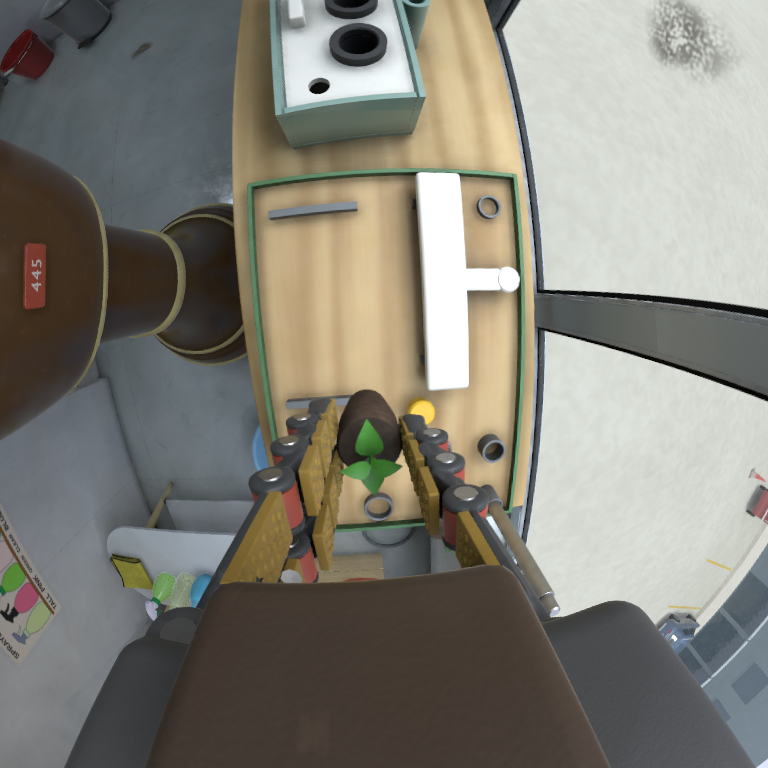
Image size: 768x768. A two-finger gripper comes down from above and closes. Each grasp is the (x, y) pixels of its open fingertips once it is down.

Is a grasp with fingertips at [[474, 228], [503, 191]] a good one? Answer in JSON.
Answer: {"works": true}

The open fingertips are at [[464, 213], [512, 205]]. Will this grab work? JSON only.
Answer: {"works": false, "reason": "blocked"}

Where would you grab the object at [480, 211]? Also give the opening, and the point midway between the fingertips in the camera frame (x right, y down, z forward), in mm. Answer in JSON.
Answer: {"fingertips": [[473, 224], [499, 192]], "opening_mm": 51, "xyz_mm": [109, -187, 328]}

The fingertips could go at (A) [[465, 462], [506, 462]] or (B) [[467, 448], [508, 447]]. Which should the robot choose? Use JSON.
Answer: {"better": "B", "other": "slips"}

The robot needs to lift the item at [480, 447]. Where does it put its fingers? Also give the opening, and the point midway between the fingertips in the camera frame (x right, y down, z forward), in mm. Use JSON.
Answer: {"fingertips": [[472, 458], [505, 431]], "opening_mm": 50, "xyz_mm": [124, 72, 394]}

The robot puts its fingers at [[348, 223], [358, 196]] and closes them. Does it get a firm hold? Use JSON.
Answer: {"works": true}

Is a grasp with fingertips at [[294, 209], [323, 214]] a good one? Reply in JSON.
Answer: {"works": false, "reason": "too_narrow"}

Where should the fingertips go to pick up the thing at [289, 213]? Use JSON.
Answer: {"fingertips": [[312, 197], [314, 225]]}

